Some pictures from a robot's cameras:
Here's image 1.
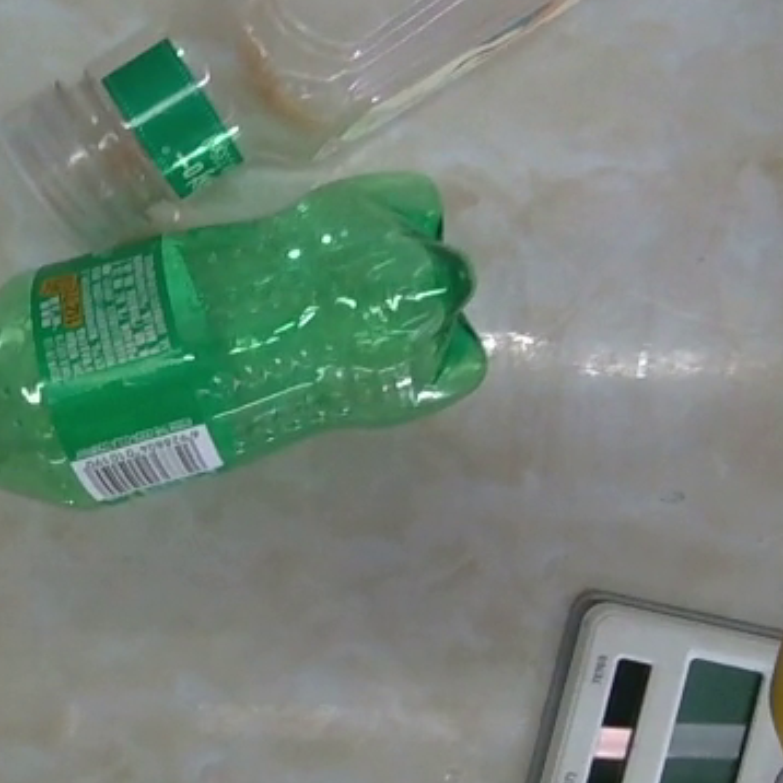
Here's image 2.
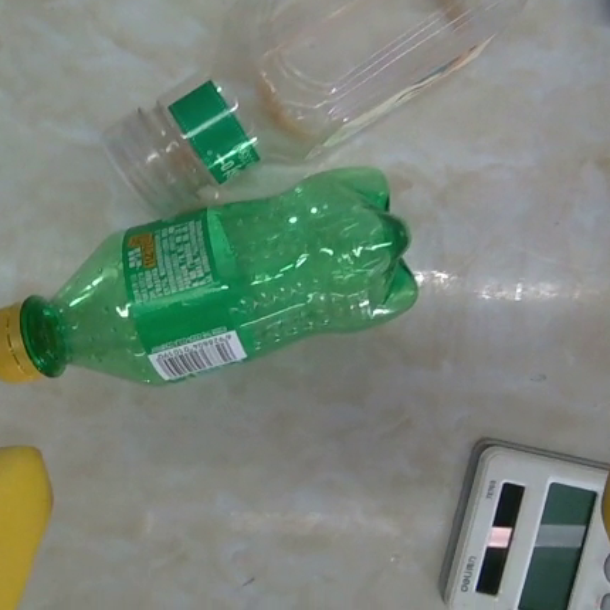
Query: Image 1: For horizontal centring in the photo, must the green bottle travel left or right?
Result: right
